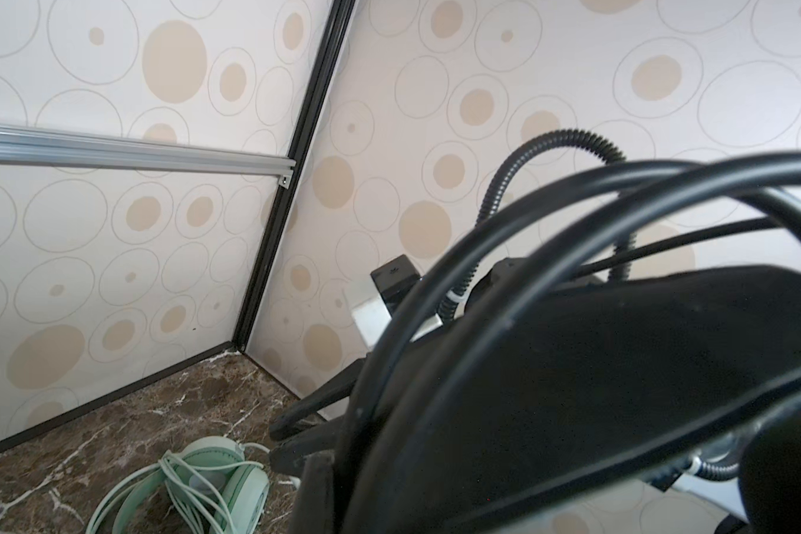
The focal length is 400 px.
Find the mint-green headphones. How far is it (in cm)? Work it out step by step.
Position in the image: (217, 484)
Edges: (89, 520), (257, 520)
Size in pixels = 257 - 89 = 168 px
Actual size ~ 21.8 cm
Distance = focal length * actual size / size in pixels = 400 * 21.8 / 168 = 51.9 cm
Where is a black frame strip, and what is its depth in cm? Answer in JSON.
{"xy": [316, 89], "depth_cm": 82.4}
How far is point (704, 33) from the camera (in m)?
0.545
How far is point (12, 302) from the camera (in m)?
0.529
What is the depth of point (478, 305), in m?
0.066
